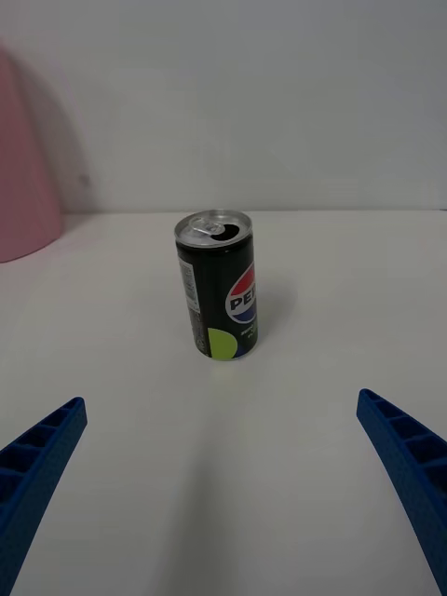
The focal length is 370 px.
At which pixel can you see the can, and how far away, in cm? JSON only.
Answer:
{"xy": [218, 284], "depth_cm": 24.1}

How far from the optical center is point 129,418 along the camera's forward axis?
0.250 meters

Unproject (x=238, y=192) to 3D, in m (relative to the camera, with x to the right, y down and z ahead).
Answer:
(0.026, -0.147, 0.495)

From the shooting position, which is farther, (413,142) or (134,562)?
(413,142)

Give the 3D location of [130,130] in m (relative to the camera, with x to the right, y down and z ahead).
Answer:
(-0.114, -0.219, 0.468)

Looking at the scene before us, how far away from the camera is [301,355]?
283mm

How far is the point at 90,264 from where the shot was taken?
42.6cm

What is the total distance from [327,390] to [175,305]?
0.526ft

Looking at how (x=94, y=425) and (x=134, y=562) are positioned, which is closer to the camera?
(x=134, y=562)

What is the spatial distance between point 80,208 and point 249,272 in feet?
1.308

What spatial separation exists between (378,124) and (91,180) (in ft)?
1.248

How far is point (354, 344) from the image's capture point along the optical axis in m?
0.287

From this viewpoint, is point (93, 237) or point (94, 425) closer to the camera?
point (94, 425)

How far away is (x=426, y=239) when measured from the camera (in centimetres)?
40.3

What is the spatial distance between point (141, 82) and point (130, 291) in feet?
0.842

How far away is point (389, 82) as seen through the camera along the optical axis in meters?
0.391

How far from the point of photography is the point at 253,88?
0.415m

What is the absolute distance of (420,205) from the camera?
1.525 feet
